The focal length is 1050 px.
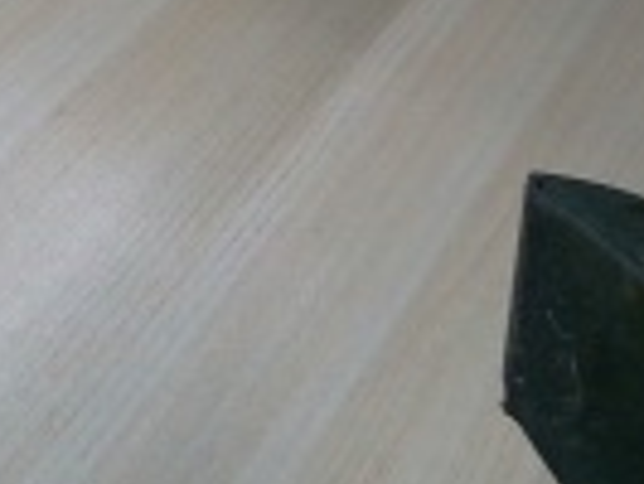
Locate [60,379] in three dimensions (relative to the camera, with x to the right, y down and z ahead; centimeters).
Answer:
(-4.7, 2.5, 18.4)

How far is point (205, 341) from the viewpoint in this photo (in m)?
0.196

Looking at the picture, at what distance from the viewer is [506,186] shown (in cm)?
23.4

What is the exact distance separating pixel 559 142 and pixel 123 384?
114 mm

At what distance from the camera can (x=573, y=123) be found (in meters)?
0.248

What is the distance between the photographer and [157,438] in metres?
0.184

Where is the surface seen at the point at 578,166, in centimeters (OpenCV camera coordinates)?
(5.4, -1.7, 24.2)

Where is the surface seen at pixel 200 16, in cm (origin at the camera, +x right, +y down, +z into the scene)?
(-2.8, -5.1, 23.6)

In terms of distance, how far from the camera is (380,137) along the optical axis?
23.2 centimetres

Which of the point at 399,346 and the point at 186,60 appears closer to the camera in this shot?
the point at 399,346

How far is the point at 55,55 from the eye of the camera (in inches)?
8.64

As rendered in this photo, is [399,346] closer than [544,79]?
Yes

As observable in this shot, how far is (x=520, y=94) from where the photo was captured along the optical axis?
0.817ft

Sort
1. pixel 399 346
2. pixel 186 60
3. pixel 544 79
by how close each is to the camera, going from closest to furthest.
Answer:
1. pixel 399 346
2. pixel 186 60
3. pixel 544 79

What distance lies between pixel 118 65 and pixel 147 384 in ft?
0.243

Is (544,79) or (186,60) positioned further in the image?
(544,79)

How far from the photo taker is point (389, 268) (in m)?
0.216

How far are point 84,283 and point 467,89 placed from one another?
0.101m

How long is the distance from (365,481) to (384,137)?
0.250 feet

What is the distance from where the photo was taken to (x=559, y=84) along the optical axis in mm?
254

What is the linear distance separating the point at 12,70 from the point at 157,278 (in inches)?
2.26

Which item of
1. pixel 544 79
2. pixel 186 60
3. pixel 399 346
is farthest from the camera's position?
pixel 544 79
